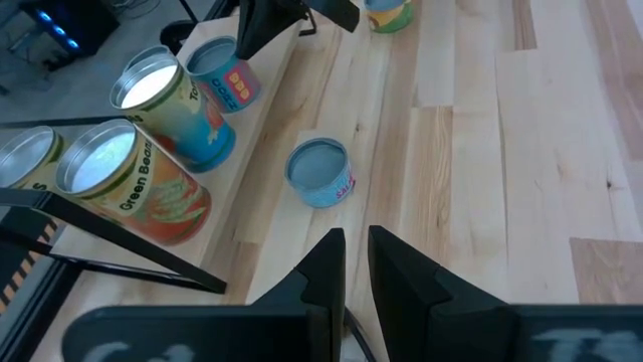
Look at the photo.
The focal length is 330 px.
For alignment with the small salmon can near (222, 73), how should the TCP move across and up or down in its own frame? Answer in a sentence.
You'd move 11.9 cm to the left and 4.8 cm up.
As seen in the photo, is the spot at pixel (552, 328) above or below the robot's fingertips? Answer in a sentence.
In the photo, the spot at pixel (552, 328) is below the robot's fingertips.
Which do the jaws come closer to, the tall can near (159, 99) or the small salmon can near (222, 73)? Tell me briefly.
Looks like the tall can.
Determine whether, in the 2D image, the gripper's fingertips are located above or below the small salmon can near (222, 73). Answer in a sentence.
In the 2D image, the gripper's fingertips are below the small salmon can near (222, 73).
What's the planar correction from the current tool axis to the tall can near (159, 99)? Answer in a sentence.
Aligning the claw with the tall can near (159, 99) in the gripper's own frame takes 14.9 cm to the left and 3.0 cm up.
